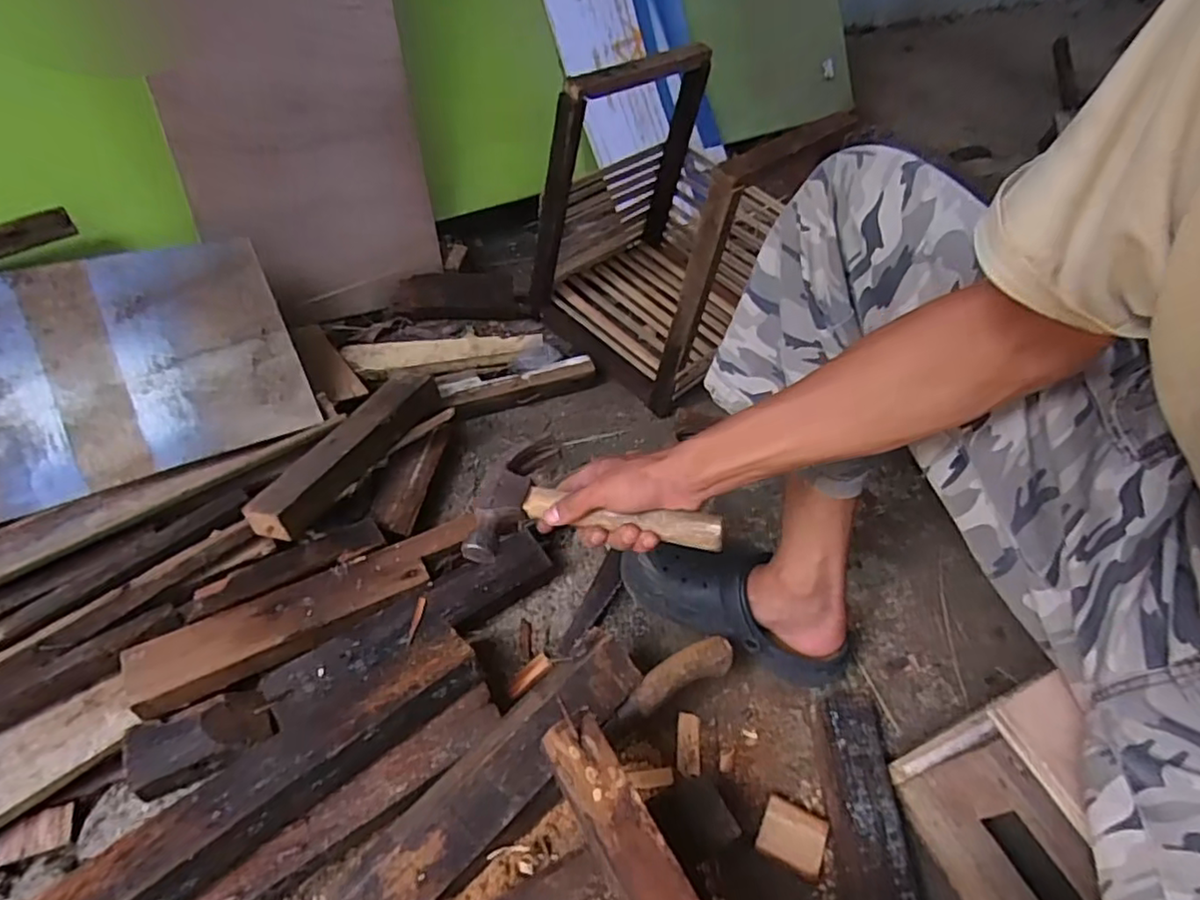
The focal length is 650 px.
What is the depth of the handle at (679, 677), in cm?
65.6
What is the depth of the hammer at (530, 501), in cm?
55.8
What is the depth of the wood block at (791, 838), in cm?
63.7
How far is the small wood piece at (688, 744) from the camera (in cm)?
68.4
